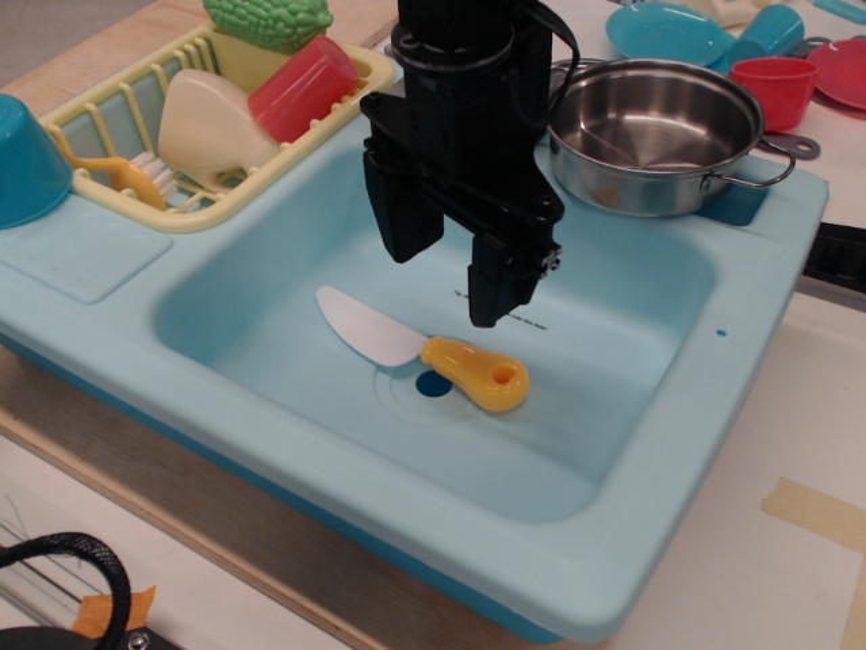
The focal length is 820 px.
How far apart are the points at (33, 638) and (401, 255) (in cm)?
19.6
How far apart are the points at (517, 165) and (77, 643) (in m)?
0.22
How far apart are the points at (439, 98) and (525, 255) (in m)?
0.06
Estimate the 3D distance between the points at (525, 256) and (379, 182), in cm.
7.2
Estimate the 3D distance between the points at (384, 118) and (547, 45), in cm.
6.9
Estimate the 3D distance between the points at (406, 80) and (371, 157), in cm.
4.9
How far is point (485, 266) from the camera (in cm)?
29.5
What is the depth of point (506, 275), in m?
0.30
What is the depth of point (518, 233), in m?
0.29
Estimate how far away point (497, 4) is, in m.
0.25
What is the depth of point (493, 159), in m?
0.29
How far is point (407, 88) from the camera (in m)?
0.28
